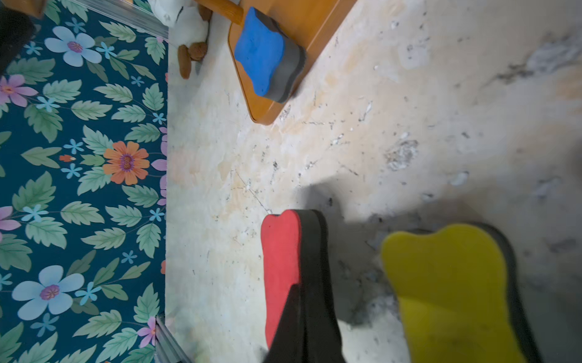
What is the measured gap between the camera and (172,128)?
1.582 feet

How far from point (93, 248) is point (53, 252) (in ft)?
0.189

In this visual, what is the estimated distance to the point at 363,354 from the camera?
109 mm

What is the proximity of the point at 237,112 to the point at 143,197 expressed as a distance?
0.473 meters

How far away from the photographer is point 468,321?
60 mm

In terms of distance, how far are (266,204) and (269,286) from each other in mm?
81

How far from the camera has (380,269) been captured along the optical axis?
10.3cm

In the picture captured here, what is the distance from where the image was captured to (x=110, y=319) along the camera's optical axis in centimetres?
48.4

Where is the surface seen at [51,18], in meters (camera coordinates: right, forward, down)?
(-0.558, 0.498, -0.355)

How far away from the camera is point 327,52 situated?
5.24 inches

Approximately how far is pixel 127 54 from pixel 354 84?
2.396ft

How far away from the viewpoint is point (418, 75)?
0.092 metres

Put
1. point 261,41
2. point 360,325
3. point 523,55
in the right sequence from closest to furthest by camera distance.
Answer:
point 523,55
point 360,325
point 261,41

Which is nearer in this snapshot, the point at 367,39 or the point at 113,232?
the point at 367,39

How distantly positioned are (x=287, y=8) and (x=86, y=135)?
0.597 m

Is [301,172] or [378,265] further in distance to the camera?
[301,172]

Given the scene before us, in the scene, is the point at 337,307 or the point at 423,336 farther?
the point at 337,307

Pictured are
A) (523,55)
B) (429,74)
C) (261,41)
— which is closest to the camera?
(523,55)

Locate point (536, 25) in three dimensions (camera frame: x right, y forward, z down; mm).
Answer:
(82, 65, -49)

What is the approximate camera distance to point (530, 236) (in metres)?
0.065

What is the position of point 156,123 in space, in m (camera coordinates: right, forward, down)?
(-0.384, 0.603, -0.155)

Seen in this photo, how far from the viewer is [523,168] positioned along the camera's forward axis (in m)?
0.067

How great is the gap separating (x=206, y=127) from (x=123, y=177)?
383mm
